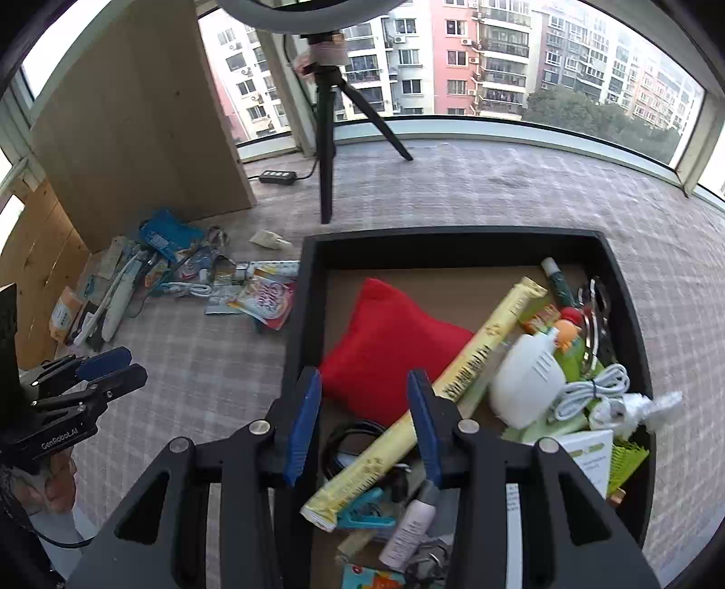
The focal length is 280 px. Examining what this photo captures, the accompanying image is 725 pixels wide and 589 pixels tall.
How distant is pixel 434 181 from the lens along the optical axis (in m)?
0.338

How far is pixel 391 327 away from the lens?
0.205 m

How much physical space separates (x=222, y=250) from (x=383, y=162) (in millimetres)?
257

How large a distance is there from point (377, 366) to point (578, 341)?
18.3cm

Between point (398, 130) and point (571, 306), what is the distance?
36.4 centimetres

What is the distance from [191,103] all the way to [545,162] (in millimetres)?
524

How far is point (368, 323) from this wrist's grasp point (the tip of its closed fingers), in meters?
0.084

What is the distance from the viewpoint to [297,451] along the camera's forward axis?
7.5cm

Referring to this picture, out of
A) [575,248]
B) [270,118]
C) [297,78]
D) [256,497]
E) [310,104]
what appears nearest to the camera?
[256,497]

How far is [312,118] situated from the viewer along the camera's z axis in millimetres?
358

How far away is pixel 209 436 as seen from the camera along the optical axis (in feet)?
0.754

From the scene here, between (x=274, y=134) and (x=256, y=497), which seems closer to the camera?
(x=256, y=497)

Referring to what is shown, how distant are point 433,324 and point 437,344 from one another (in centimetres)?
1.7

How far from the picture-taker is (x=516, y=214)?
29.6 cm

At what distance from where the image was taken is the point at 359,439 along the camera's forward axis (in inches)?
7.49

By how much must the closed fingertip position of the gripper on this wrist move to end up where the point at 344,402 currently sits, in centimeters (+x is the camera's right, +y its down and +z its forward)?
(-1.5, 3.9, 7.2)

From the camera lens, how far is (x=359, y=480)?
15.2 centimetres

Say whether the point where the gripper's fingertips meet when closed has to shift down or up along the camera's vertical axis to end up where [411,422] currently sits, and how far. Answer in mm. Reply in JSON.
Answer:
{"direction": "down", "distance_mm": 41}

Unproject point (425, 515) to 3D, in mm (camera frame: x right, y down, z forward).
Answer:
(42, 142, 142)

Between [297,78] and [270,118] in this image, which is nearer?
[297,78]

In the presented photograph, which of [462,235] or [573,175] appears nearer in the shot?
[462,235]

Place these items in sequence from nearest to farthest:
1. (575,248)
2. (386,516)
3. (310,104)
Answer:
(386,516) < (575,248) < (310,104)

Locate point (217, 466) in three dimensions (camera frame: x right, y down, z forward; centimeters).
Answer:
(-4.2, 4.7, 6.2)

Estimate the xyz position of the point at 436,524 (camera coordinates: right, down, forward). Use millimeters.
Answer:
(50, 151, 140)

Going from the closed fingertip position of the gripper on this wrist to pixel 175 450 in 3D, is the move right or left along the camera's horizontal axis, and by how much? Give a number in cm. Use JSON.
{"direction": "left", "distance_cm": 5.6}

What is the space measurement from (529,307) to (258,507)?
10.56 inches

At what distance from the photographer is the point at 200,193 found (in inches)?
13.67
